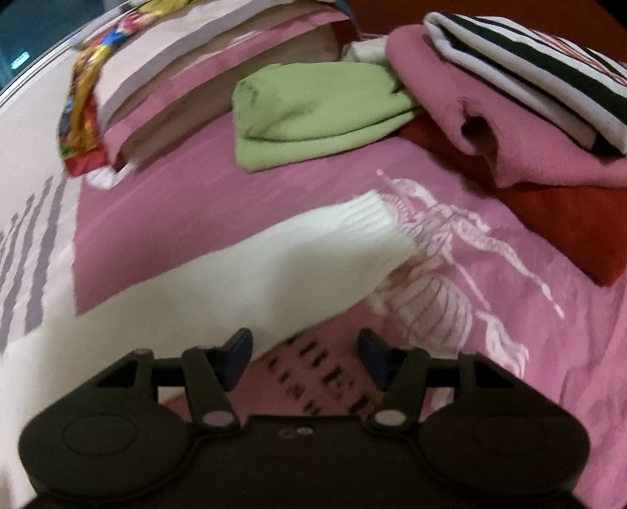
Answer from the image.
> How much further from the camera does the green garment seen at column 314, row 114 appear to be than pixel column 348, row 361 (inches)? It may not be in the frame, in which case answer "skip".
Around 4.3 in deeper.
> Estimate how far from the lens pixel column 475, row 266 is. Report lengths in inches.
6.1 in or so.
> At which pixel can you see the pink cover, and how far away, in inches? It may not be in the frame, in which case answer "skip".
column 196, row 204, 10.6 in
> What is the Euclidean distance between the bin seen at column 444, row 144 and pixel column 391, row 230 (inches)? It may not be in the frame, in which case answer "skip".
skip
